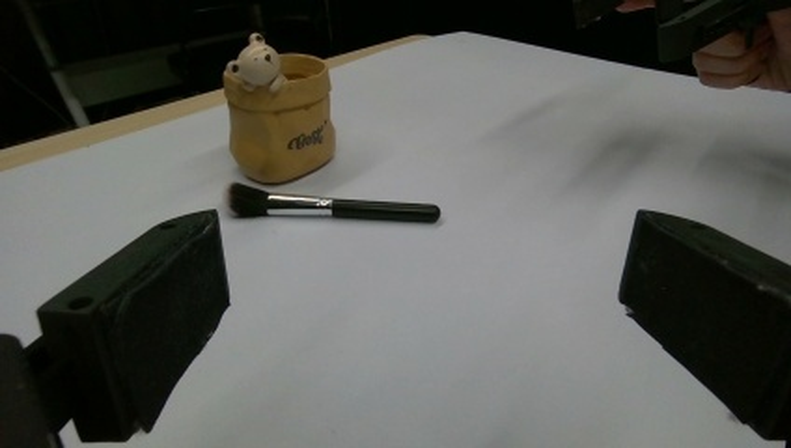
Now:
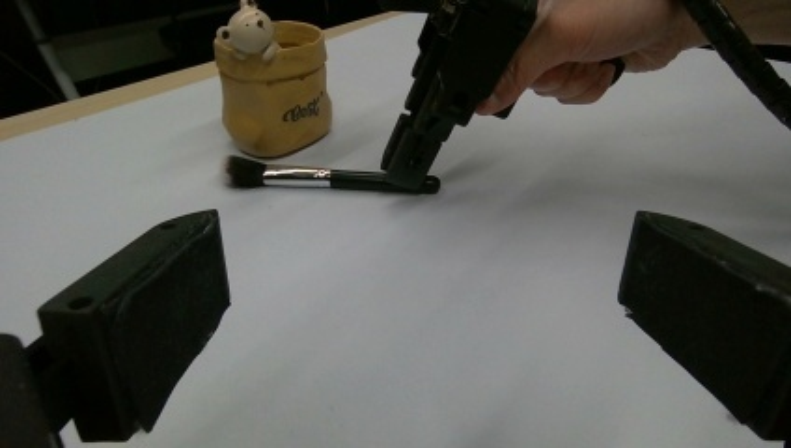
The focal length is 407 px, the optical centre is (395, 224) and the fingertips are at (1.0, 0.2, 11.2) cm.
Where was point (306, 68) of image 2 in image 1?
[311, 98]
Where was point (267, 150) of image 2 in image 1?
[272, 176]
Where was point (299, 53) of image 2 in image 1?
[304, 84]
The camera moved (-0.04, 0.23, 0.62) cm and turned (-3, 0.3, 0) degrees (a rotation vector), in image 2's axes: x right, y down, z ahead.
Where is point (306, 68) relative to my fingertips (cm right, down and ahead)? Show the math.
Same point in image 1: (311, 98)
Lens distortion: small
With the camera's turn undone = (311, 98) rotated by (3, -0.3, 0) degrees = (307, 74)
Parallax in y = 74 − 68 = 6 px, too small to triangulate
Depth by eye ≈ 28.3 cm
Right of the camera = (x − centre x) × depth / focal length = (306 − 395) × 28.3 / 407 = -6.2 cm
Down from the camera = (y − centre y) × depth / focal length = (68 − 224) × 28.3 / 407 = -10.8 cm
From the fingertips = (right, down, depth) − fingertips = (-6.2, -10.8, 28.3) − (1.0, 0.2, 11.2) = (-7.2, -11.0, 17.1) cm
Between the fingers? no
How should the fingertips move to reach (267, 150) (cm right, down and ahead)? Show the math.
Same point in image 1: (272, 176)
Lens distortion: small
With the camera's turn undone = (272, 176) rotated by (3, -0.3, 0) degrees = (269, 154)
Parallax in y = 154 − 150 = 4 px, too small to triangulate
Depth by eye ≈ 29.8 cm
Right of the camera = (x − centre x) × depth / focal length = (267 − 395) × 29.8 / 407 = -9.4 cm
Down from the camera = (y − centre y) × depth / focal length = (150 − 224) × 29.8 / 407 = -5.4 cm
From the fingertips = (right, down, depth) − fingertips = (-9.4, -5.4, 29.8) − (1.0, 0.2, 11.2) = (-10.4, -5.6, 18.6) cm
Between the fingers? no
